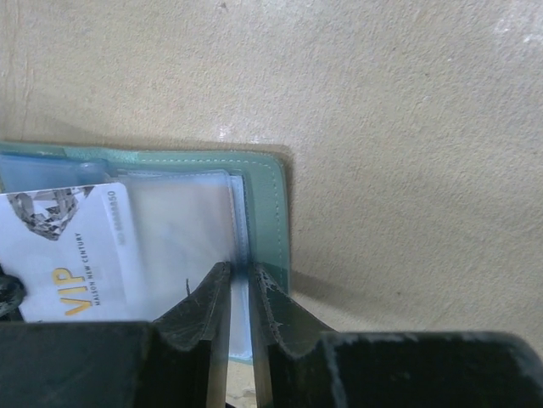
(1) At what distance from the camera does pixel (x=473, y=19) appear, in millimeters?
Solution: ~100 millimeters.
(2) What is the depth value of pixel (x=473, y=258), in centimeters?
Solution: ~12.3 centimeters.
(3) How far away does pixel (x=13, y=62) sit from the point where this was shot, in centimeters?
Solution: ~15.7 centimeters.
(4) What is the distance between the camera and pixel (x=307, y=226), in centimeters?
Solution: ~13.9 centimeters.
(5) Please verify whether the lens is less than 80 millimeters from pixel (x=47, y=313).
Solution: No.
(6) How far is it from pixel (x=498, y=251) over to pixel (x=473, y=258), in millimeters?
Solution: ~7 millimeters.
